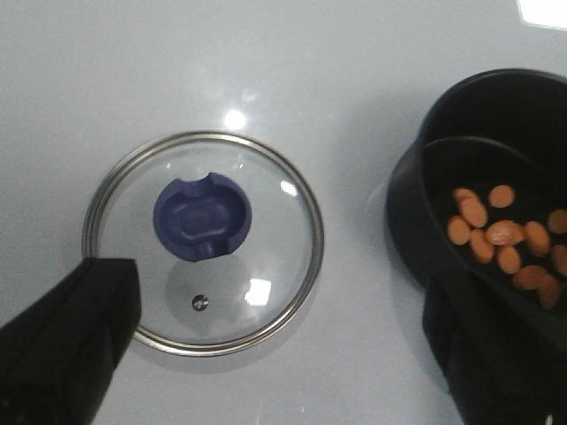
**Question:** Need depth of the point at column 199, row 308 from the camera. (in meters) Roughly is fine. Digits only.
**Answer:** 0.31

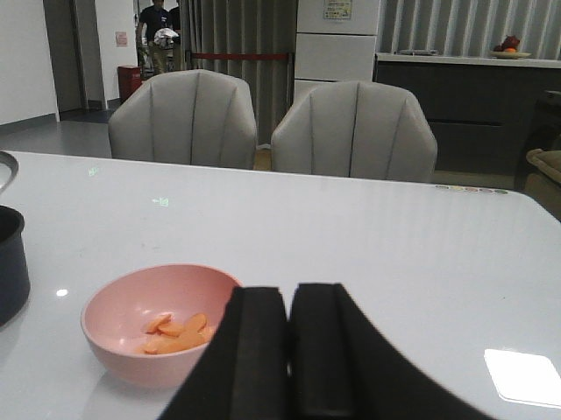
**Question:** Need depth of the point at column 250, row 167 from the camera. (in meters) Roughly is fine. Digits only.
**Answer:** 1.34

